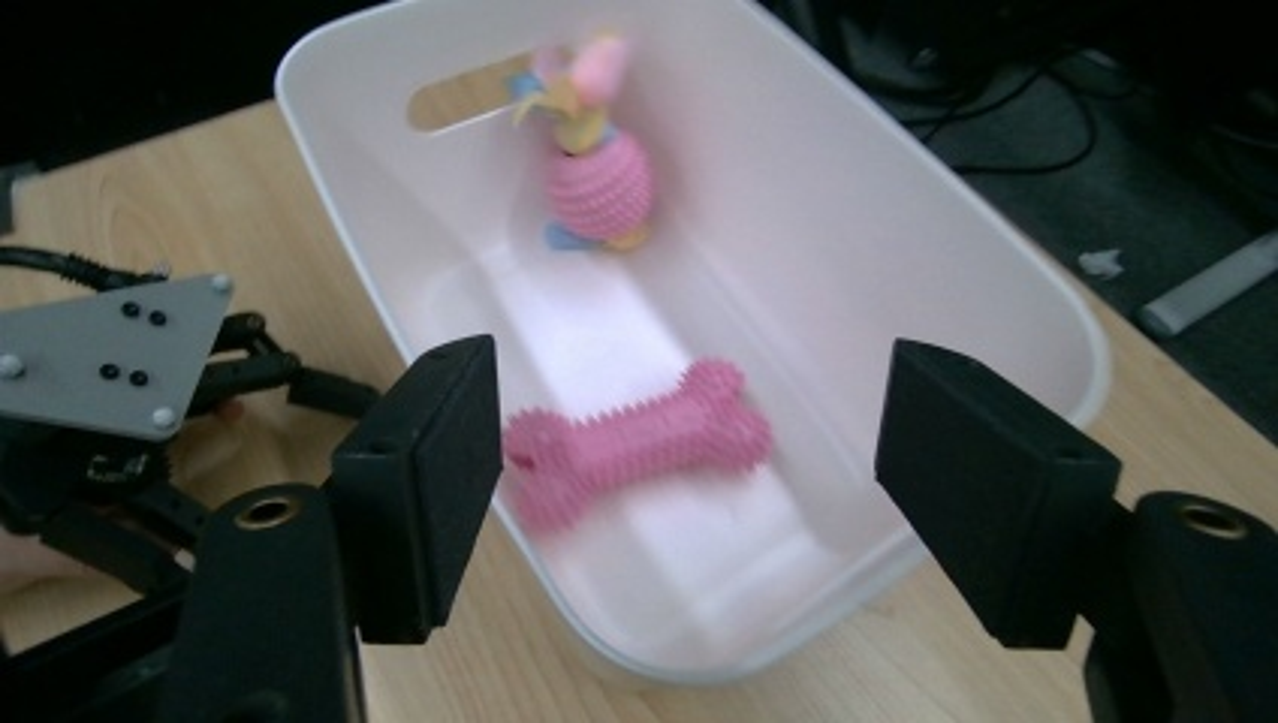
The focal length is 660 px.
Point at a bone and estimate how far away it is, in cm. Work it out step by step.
Location: (643, 444)
Edge pixels: (511, 480), (757, 410)
Apparent span = sqrt((757 - 511)^2 + (480 - 410)^2) = 256 px
True span ≈ 11.1 cm
Depth = focal length * true span / apparent span = 660 * 11.1 / 256 = 28.6 cm
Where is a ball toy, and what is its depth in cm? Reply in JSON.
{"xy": [598, 182], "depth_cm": 33.1}
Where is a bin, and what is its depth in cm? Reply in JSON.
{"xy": [969, 254], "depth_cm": 22.5}
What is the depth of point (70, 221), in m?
0.373
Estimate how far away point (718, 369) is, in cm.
29.8
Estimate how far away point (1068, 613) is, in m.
0.071
